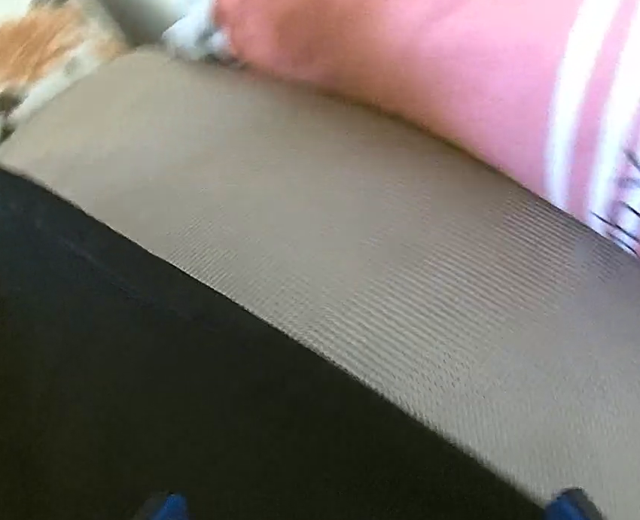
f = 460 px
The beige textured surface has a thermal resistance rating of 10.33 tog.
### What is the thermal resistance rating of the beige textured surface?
The beige textured surface is rated at 10.33 tog.

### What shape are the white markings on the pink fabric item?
They are long, roughly parallel stripes.

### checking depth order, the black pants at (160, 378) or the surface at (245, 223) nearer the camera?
The black pants at (160, 378).

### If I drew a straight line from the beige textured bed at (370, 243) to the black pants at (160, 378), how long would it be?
114 mm.

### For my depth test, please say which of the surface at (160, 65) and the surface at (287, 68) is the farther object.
The surface at (160, 65).

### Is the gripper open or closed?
The gripper is open, with its two blue-tipped fingers wide apart.

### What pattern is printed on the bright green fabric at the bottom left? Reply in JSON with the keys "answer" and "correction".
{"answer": null, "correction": "The fabric at the bottom left is black, not bright green, and it looks plain."}

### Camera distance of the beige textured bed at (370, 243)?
221 mm.

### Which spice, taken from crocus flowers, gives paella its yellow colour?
Saffron

